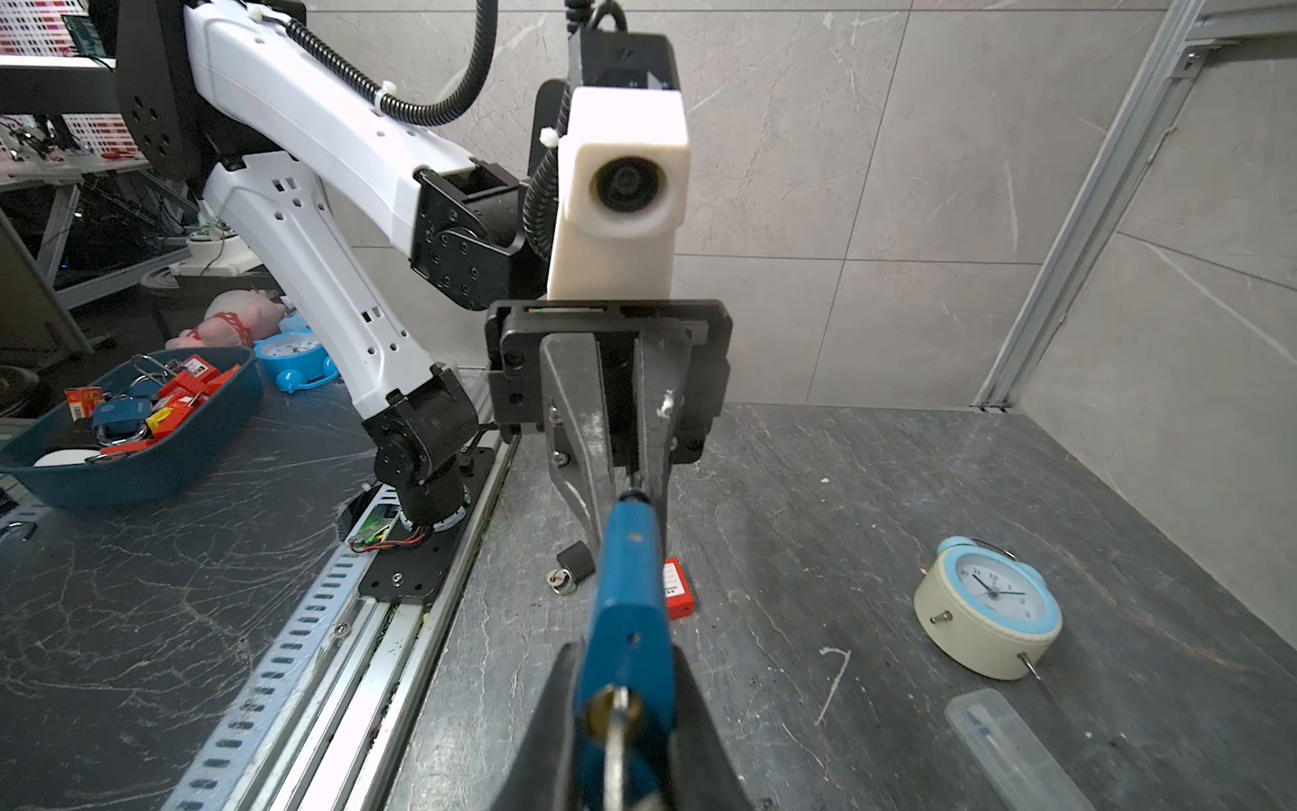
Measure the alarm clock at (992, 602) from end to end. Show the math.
Physical size ≈ 9.4 cm
Edges: (962, 665), (1014, 558)
Apparent size = √((1014 - 962)² + (665 - 558)²) = 119 px
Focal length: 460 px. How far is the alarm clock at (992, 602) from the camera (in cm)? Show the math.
Depth = focal length × physical size / apparent size = 460 × 9.4 / 119 = 36.3 cm
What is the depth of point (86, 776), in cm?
30.2
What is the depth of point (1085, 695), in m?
0.348
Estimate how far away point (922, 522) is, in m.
0.485
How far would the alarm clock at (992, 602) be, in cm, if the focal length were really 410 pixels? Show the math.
Depth = focal length × physical size / apparent size = 410 × 9.4 / 119 = 32.4 cm
